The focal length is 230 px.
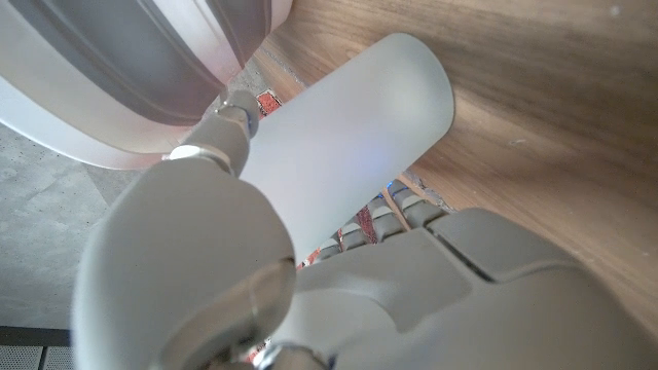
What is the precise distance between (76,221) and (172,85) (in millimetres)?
1166

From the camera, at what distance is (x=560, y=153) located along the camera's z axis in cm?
9.6

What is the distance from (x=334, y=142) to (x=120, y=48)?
14.0cm

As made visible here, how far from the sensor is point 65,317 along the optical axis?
3.735ft

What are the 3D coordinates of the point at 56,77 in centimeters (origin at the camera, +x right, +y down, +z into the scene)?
(-14.2, -5.5, 12.1)

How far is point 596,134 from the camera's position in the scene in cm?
8.2

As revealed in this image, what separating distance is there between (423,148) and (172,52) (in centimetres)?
17.3

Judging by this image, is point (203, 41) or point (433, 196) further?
point (433, 196)

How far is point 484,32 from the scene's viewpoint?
94 millimetres

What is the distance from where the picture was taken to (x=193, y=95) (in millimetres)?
193

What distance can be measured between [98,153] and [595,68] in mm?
241

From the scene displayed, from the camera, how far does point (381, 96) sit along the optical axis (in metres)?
0.115

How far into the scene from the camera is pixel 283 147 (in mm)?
107

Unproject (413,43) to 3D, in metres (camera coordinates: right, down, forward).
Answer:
(0.048, -0.072, 0.121)

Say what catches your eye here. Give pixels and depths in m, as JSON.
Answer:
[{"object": "bucket", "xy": [122, 71], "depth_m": 0.140}, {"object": "cup", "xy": [350, 144], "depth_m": 0.111}]

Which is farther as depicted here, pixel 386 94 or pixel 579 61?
pixel 386 94

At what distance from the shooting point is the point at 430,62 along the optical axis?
11.9 centimetres

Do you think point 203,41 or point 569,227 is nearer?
point 569,227
